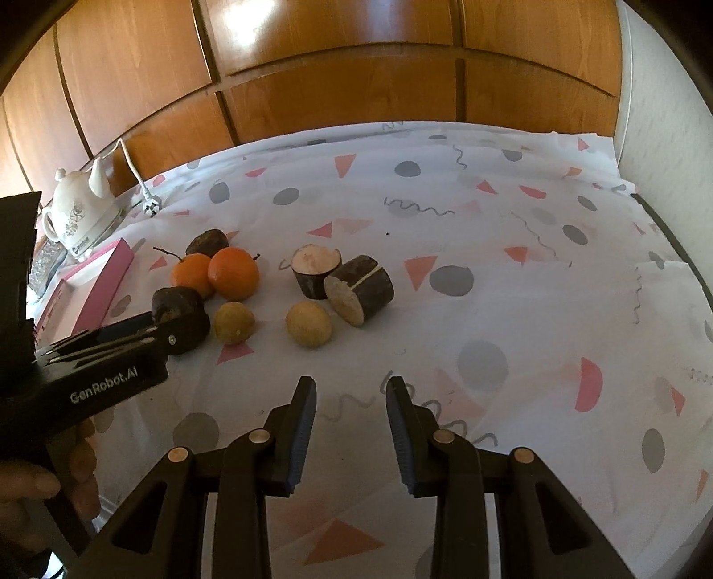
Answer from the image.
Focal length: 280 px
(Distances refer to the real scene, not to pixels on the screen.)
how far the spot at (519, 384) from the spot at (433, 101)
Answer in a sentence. The distance of the spot at (519, 384) from the spot at (433, 101) is about 43.3 centimetres.
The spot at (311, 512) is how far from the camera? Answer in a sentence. The estimated depth of the spot at (311, 512) from the camera is 10.0 centimetres.
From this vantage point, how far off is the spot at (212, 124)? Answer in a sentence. In this image, the depth of the spot at (212, 124) is roughly 35.5 centimetres.
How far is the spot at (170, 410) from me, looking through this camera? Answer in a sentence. The range from the camera to the spot at (170, 410) is 13.8 centimetres.
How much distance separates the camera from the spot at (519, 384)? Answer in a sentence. Looking through the camera, the spot at (519, 384) is about 12.5 centimetres away.
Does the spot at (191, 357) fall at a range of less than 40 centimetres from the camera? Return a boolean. true
